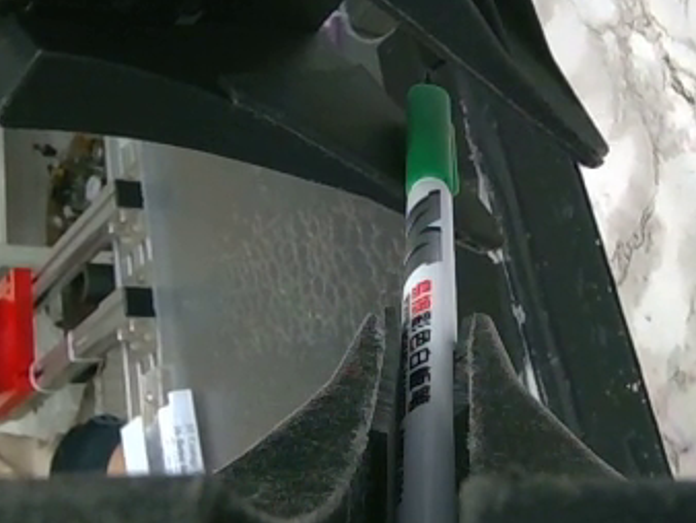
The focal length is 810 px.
Operator: The spot at pixel (674, 42) nearer to the lens than the green marker at pixel (423, 303)?
Robot: No
Operator: What distance separates the spot at pixel (128, 19) from the camera (centimetres)?
Robot: 17.0
Operator: Relative to the spot at pixel (136, 149), how far back does the spot at pixel (40, 153) sit (centimetres)?
Robot: 144.4
Operator: camera-to-spot at pixel (250, 363) minus camera-to-spot at pixel (31, 106) (centimetres)?
Robot: 51.2
